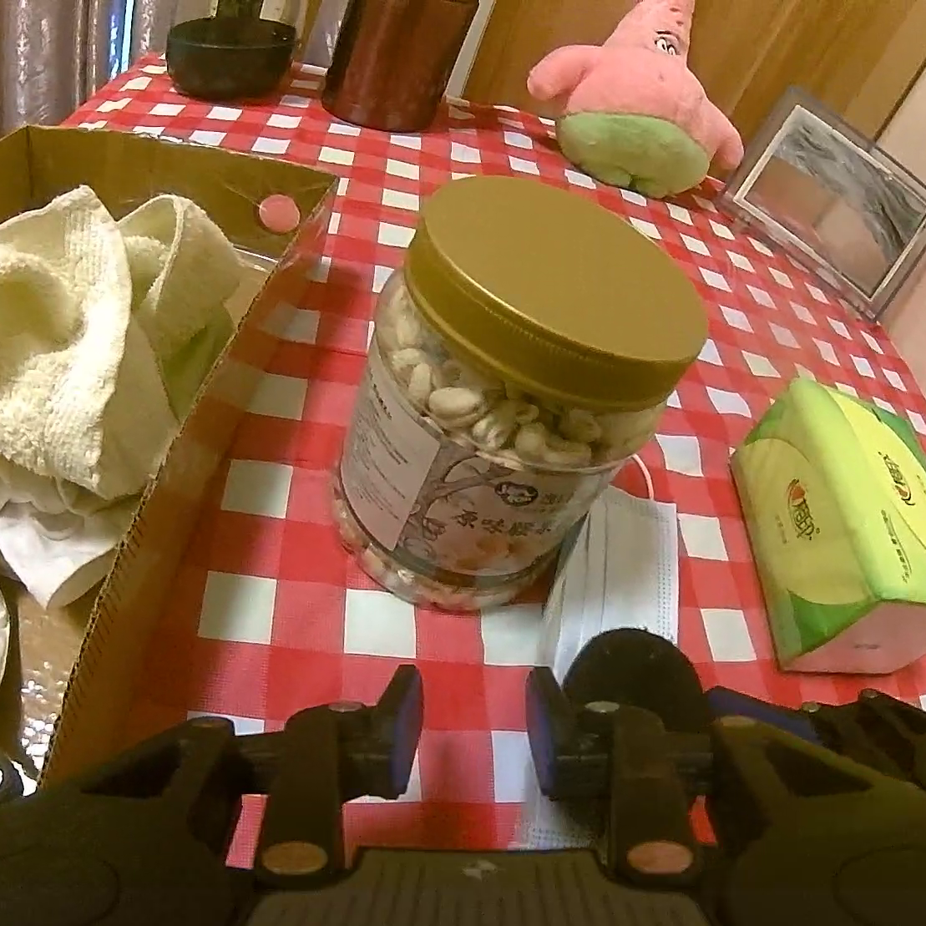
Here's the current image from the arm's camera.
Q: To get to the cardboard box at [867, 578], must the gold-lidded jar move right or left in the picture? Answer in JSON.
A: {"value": "right"}
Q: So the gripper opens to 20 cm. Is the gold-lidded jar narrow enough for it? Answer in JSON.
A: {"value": true}
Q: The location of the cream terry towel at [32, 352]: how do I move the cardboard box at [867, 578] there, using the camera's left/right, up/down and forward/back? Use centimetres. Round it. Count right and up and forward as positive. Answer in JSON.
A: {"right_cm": -29, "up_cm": 7, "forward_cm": -8}
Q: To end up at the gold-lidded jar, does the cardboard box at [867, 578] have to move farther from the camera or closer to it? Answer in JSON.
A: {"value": "closer"}
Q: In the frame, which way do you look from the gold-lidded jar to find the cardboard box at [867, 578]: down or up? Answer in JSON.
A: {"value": "down"}
